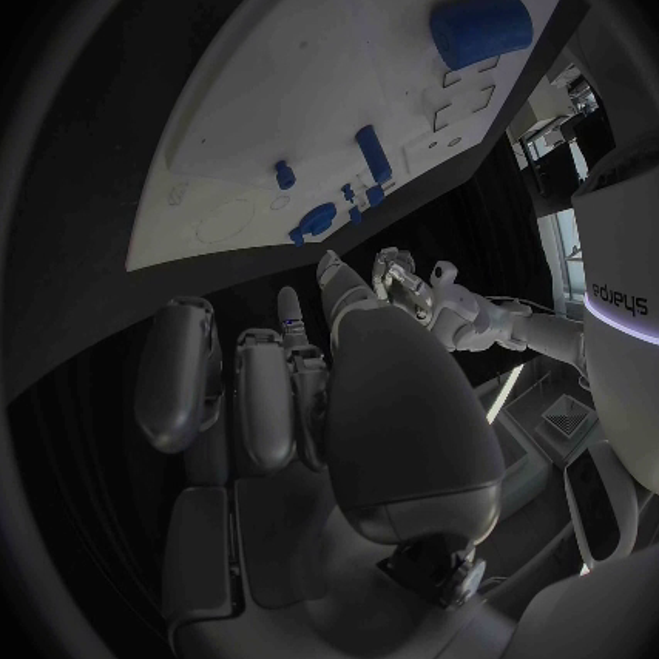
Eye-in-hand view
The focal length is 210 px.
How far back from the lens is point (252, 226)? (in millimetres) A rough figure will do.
Point (252, 226) sits about 226 mm away.
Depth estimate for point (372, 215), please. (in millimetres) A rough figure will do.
It's roughly 490 mm from the lens.
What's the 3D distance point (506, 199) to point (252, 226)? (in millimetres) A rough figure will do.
approx 1613 mm
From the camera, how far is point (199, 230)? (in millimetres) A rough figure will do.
Somewhere near 169 mm.
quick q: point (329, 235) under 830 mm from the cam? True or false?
True.
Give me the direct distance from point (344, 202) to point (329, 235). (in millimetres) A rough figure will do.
I get 155 mm.
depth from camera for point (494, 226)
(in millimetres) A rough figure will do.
1044 mm or so.
